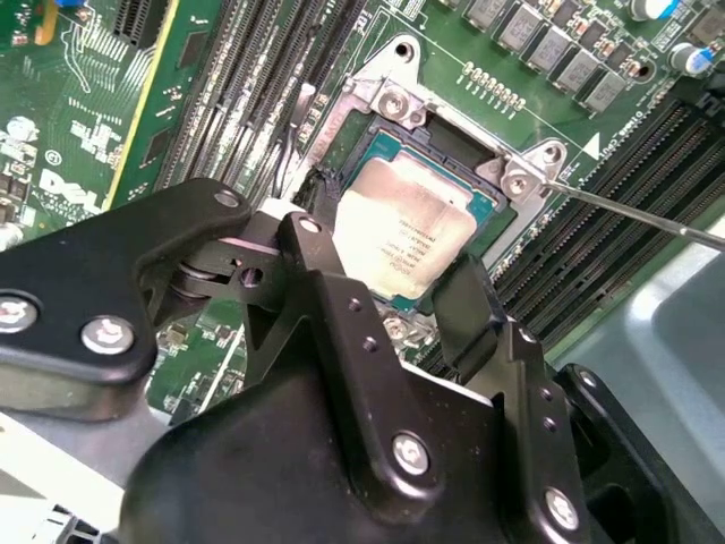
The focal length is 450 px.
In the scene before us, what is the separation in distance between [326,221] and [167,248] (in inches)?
2.02

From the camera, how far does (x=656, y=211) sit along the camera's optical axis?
0.15 metres

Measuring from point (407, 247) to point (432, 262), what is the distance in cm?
1.1

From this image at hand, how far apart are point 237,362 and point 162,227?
12.1cm

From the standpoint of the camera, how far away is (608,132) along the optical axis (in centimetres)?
13.8

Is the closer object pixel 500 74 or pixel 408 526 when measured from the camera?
pixel 408 526

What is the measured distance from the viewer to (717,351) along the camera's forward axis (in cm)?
13.6

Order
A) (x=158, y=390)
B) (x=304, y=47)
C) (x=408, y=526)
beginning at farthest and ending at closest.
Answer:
(x=158, y=390), (x=304, y=47), (x=408, y=526)

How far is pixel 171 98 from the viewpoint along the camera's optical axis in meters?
0.12

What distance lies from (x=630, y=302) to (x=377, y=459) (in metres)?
0.15

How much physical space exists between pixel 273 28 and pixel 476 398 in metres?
0.11

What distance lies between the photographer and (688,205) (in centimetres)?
14.6

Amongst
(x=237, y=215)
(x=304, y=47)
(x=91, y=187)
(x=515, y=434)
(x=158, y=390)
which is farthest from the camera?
(x=158, y=390)

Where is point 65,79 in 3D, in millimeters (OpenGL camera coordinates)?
(-91, 58, -137)

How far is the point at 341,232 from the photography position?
0.15 meters

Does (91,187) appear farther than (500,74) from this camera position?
Yes

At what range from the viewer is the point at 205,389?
20.5 cm

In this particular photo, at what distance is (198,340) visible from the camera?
0.19 metres

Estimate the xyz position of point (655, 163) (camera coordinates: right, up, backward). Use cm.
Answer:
(9.1, 3.3, -13.8)

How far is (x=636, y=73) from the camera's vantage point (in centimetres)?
12.8

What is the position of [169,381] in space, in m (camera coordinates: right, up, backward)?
(-0.088, -0.052, -0.204)

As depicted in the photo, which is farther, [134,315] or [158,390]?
[158,390]

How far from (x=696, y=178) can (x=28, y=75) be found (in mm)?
211
